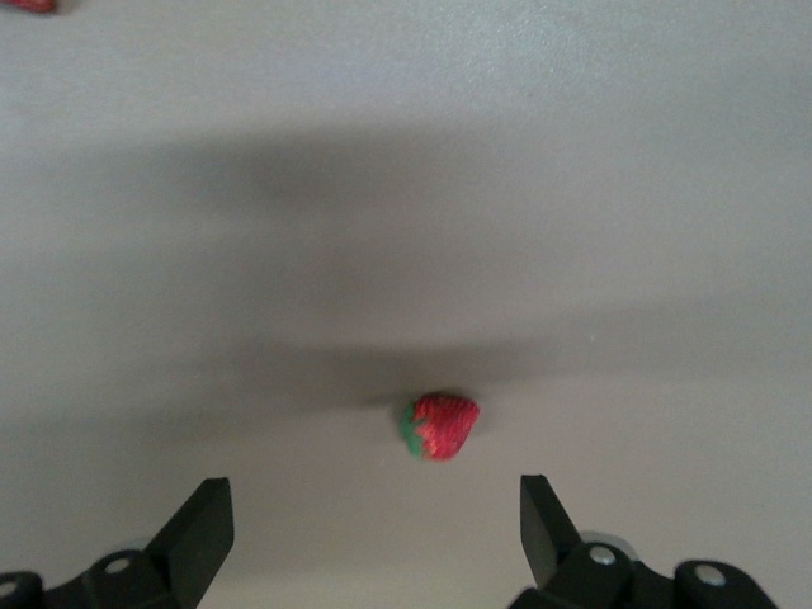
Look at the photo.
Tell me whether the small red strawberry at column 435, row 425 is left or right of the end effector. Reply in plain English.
I'm going with right.
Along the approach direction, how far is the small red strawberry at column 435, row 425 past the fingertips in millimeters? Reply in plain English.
73 mm more.
